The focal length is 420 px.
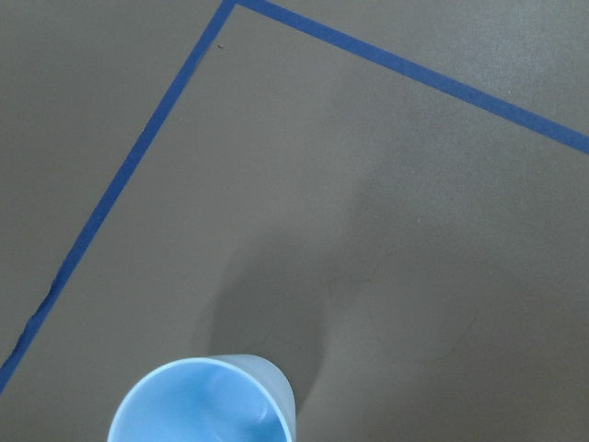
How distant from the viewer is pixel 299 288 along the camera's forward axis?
0.25 metres

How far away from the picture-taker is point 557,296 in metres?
0.24

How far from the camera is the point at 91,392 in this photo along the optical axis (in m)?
0.26

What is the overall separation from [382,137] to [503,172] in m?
0.07

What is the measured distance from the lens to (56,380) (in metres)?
0.26

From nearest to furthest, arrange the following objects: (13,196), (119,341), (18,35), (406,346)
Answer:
(406,346) → (119,341) → (13,196) → (18,35)

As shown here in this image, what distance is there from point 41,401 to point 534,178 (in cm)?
32.8

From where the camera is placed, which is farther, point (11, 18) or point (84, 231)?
point (11, 18)

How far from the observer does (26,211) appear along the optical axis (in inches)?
11.20

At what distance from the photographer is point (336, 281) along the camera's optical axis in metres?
0.25

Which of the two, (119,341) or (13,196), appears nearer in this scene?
(119,341)

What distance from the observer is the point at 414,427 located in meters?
0.23

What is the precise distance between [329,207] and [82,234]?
161mm

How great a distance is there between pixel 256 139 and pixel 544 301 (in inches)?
7.66

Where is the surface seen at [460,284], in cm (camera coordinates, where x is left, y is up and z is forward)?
(-9.5, -3.8, 24.4)

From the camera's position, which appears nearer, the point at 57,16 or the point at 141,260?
the point at 141,260

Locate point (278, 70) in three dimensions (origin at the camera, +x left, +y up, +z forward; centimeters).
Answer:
(1.1, 9.8, 27.9)

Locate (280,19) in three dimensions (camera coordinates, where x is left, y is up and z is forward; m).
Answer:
(0.010, 0.134, 0.284)

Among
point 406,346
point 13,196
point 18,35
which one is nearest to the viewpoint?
point 406,346

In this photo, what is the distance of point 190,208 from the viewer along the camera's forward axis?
271 millimetres

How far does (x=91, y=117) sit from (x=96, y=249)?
91mm

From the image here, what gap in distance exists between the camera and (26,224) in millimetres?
283

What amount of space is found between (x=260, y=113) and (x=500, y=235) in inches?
6.44
